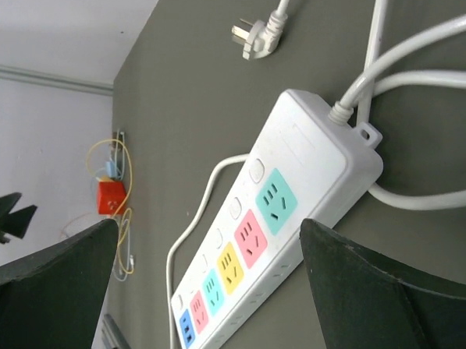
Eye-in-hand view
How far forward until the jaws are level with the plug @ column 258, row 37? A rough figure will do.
Estimated 179 mm.

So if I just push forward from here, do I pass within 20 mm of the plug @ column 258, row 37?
No

